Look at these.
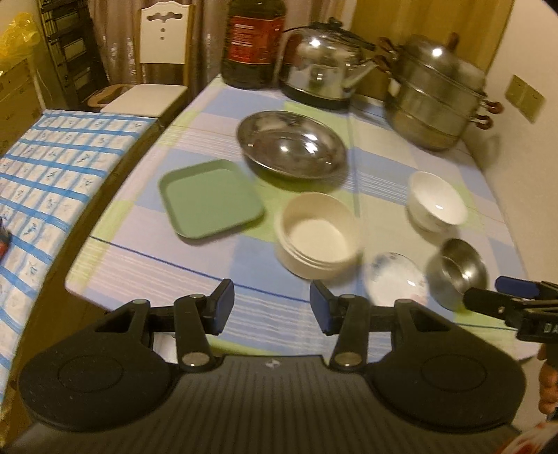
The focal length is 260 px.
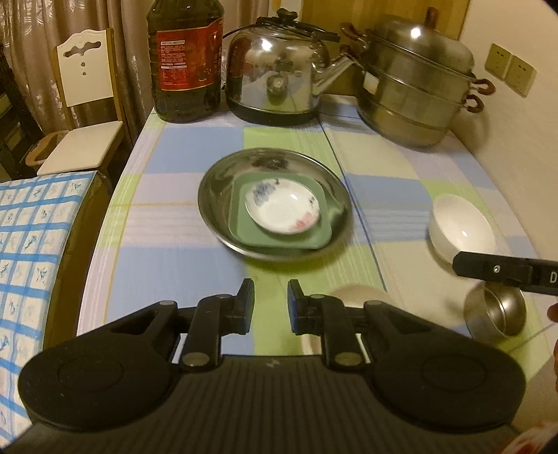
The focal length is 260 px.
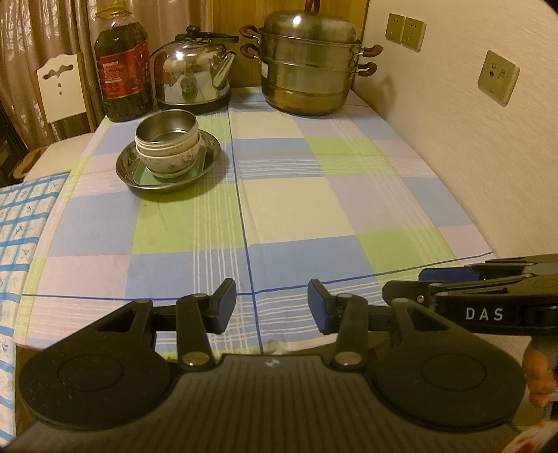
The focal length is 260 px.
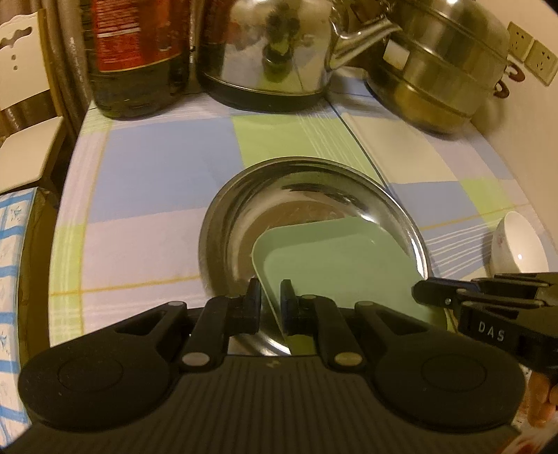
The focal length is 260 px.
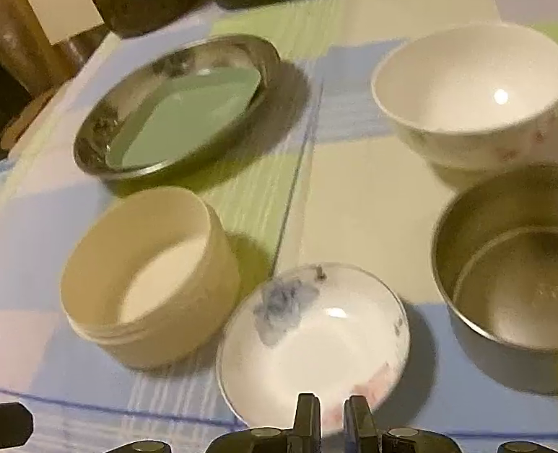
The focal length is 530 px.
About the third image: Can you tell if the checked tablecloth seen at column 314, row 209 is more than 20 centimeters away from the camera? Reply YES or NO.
YES.
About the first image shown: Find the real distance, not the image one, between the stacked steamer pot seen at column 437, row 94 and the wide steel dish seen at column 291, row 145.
I'd say 39.9 centimeters.
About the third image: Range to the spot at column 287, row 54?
Somewhere near 54.7 centimeters.
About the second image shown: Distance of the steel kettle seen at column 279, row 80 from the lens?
About 46.6 centimeters from the camera.
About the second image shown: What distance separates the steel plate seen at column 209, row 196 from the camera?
It's 34.4 centimeters away.
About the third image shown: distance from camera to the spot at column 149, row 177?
The depth is 46.0 centimeters.
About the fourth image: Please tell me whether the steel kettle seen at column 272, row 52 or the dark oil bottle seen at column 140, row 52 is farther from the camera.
I'd go with the steel kettle.
